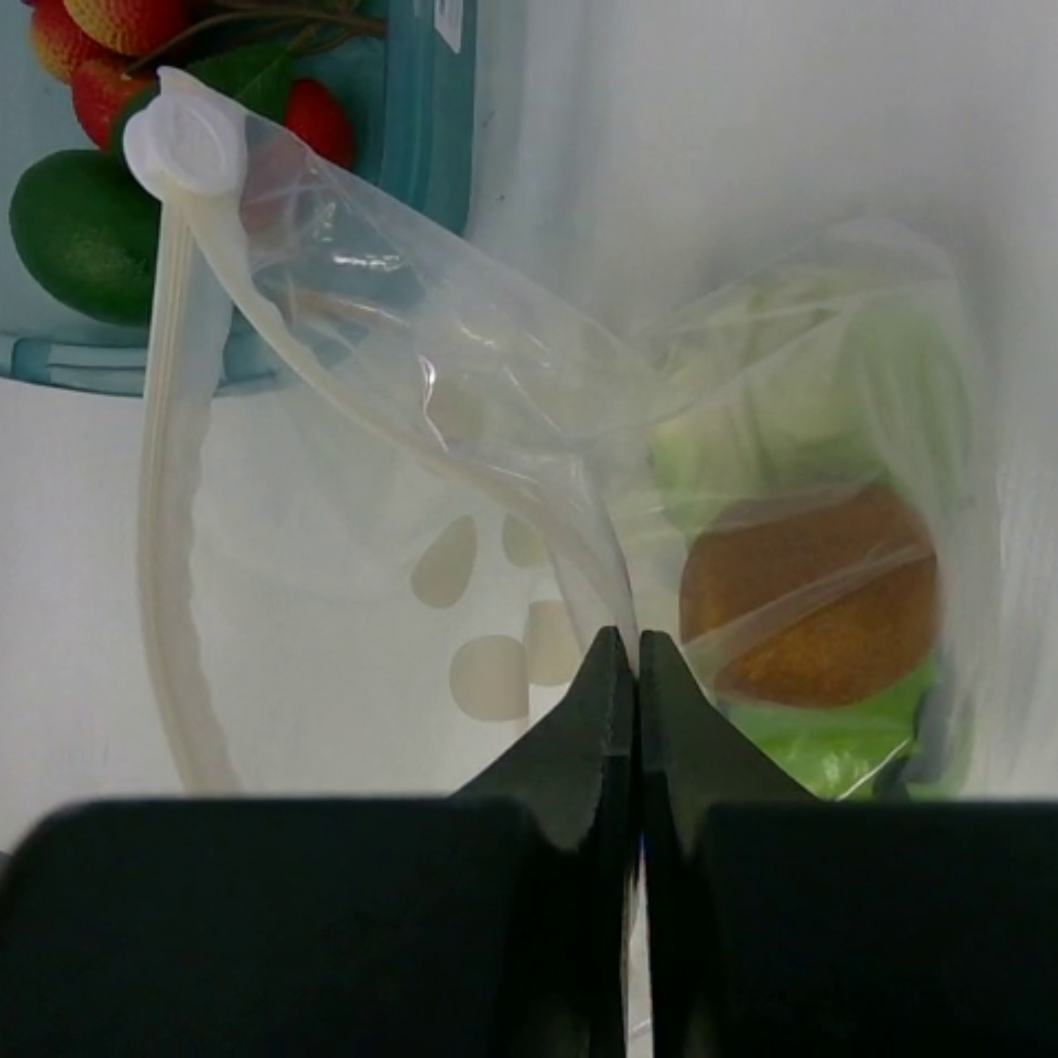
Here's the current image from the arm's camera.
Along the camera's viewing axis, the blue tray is 14.6 in out.
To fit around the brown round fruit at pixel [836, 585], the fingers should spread 3.3 in.
